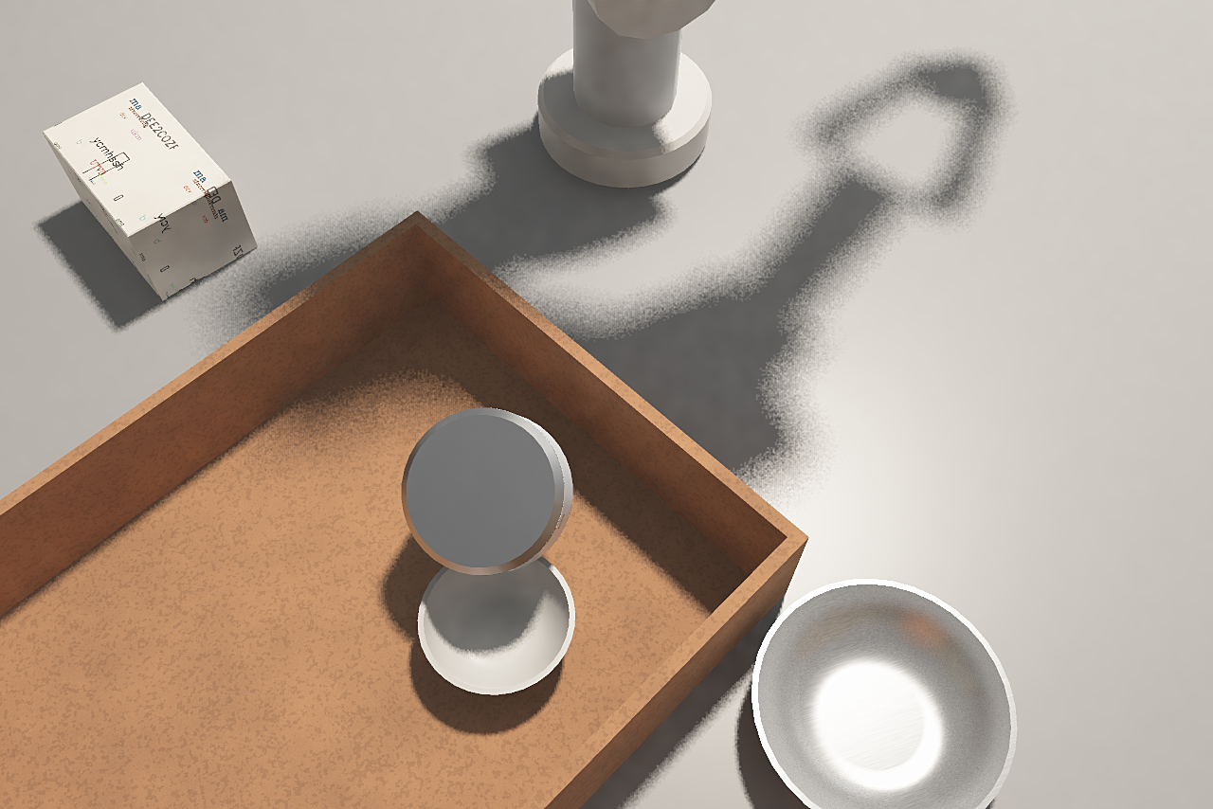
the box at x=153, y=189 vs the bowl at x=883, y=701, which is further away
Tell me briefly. Probably the box.
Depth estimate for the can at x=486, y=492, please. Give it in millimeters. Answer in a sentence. The depth is 551 mm.
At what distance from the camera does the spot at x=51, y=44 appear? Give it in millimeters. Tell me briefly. 830 mm.
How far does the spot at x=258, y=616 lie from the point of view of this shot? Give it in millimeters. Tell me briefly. About 594 mm from the camera.
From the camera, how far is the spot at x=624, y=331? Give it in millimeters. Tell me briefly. 700 mm, roughly.
